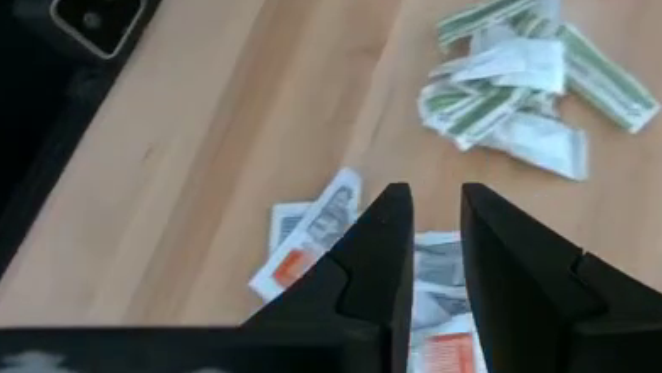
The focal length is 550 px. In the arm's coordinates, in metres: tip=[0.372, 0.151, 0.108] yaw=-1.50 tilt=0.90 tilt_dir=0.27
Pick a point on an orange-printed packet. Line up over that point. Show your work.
Orange-printed packet: at (442, 363)
Where the gripper would land: (498, 312)
Offset right in the image ≈ -0.019 m
Offset up in the image ≈ -0.018 m
Image right, in the arm's axes = (cos(yaw), sin(yaw)) = (cos(-1.50), sin(-1.50)) = (0.071, -0.997)
Image up, in the arm's axes = (-sin(yaw), cos(yaw)) = (0.997, 0.071)
Move = offset right × image right + offset up × image up = -0.019 × (0.071, -0.997) + (-0.018) × (0.997, 0.071) = (-0.019, 0.018) m
Goal = tip + move = (0.372, 0.151) + (-0.019, 0.018) = (0.353, 0.169) m
Distance to move = √((-0.019)² + 0.018²) = 0.026 m
Lined up already (within 0.02 m)? 0.026 ≥ 0.02, so no
